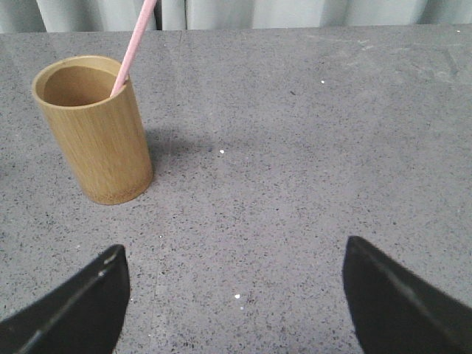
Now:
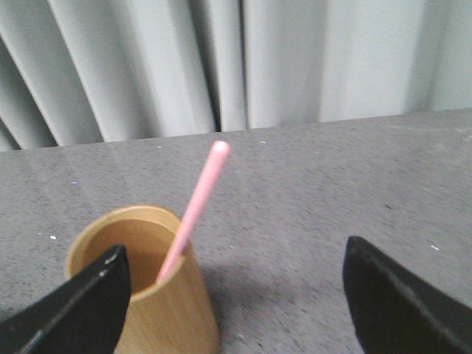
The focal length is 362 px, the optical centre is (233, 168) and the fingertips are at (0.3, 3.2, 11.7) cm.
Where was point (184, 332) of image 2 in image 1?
[125, 146]
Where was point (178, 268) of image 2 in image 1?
[121, 92]
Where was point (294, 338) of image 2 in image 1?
[209, 171]
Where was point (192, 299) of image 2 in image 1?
[132, 123]
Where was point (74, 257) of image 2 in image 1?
[37, 87]
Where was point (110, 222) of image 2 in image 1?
[64, 66]
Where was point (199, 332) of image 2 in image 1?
[137, 153]
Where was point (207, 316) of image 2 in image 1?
[144, 147]
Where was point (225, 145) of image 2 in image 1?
out of view
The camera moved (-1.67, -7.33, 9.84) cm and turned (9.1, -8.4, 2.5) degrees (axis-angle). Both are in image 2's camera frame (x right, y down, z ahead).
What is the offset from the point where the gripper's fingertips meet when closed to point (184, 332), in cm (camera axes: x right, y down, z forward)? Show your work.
In image 1: (125, 146)
Lens distortion: small
Corrected for the turn = (125, 146) rotated by (-9.1, 8.4, -2.5) degrees = (181, 207)
Disparity in y = 207 - 332 = -125 px
Pixels from centre = 207 - 168 = 39 px
Depth = (focal length · move down - pixels from centre · move ahead) / disparity = (362 · (-7.33) - 39 · 9.84) / (-125) = (-2653.46 - 383.76) / (-125) = -3037.22 / (-125) = 24.3 cm
Right of the camera ≈ -3.3 cm
Down from the camera ≈ 10.8 cm
Offset = (right, down, depth) - fingertips = (-3.3, 10.8, 24.3) - (0.3, 3.2, 11.7) = (-3.6, 7.6, 12.6) cm
Between the fingers? no
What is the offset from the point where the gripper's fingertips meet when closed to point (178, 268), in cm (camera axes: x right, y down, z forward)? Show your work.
In image 1: (121, 92)
Lens distortion: small
Corrected for the turn = (121, 92) rotated by (-9.1, 8.4, -2.5) degrees = (177, 156)
Disparity in y = 156 - 268 = -112 px
Pixels from centre = 156 - 168 = -12 px
Depth = (focal length · move down - pixels from centre · move ahead) / disparity = (362 · (-7.33) - (-12) · 9.84) / (-112) = (-2653.46 - (-118.08)) / (-112) = -2535.38 / (-112) = 22.6 cm
Right of the camera = (x - centre x) · depth / focal length = (178 - 233) · 22.6 / 362 = -3.4 cm
Down from the camera = (y - centre y) · depth / focal length = (268 - 168) · 22.6 / 362 = 6.2 cm
Offset = (right, down, depth) - fingertips = (-3.4, 6.2, 22.6) - (0.3, 3.2, 11.7) = (-3.7, 3.0, 10.9) cm
Between the fingers? no
